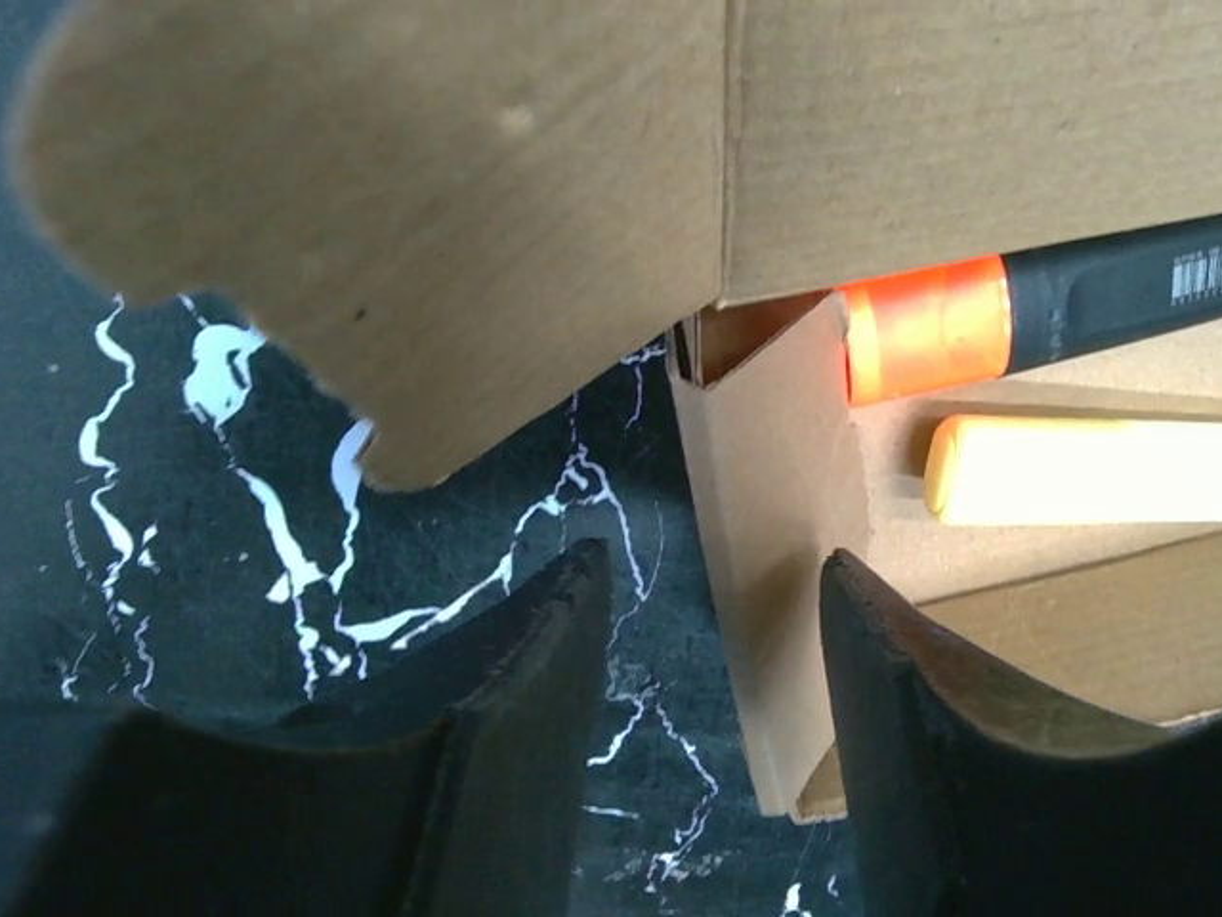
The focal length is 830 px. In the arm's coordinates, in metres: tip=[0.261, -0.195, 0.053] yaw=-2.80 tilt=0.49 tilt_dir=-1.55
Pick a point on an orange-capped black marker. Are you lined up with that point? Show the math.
Orange-capped black marker: at (961, 323)
Going straight down, the gripper lands at: (711, 564)
Error right in the image ≈ 0.051 m
Error up in the image ≈ 0.039 m
Image right, in the arm's axes = (cos(yaw), sin(yaw)) = (cos(-2.80), sin(-2.80)) = (-0.942, -0.335)
Image up, in the arm's axes = (-sin(yaw), cos(yaw)) = (0.335, -0.942)
Move = error right * image right + error up * image up = 0.051 * (-0.942, -0.335) + 0.039 * (0.335, -0.942) = (-0.035, -0.054) m
Goal = tip + move = (0.261, -0.195) + (-0.035, -0.054) = (0.226, -0.249) m
Distance to move = sqrt((-0.035)^2 + (-0.054)^2) = 0.064 m
Lined up (within 0.02 m)? 0.064 >= 0.02, so no
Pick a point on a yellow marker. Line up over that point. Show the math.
Yellow marker: at (1016, 469)
Going straight down, the gripper lands at: (711, 564)
Error right in the image ≈ 0.068 m
Error up in the image ≈ 0.008 m
Image right, in the arm's axes = (cos(yaw), sin(yaw)) = (cos(-2.80), sin(-2.80)) = (-0.942, -0.335)
Image up, in the arm's axes = (-sin(yaw), cos(yaw)) = (0.335, -0.942)
Move = error right * image right + error up * image up = 0.068 * (-0.942, -0.335) + 0.008 * (0.335, -0.942) = (-0.061, -0.030) m
Goal = tip + move = (0.261, -0.195) + (-0.061, -0.030) = (0.200, -0.225) m
Distance to move = sqrt((-0.061)^2 + (-0.030)^2) = 0.068 m
Lined up before moving (within 0.02 m)? 0.068 >= 0.02, so no
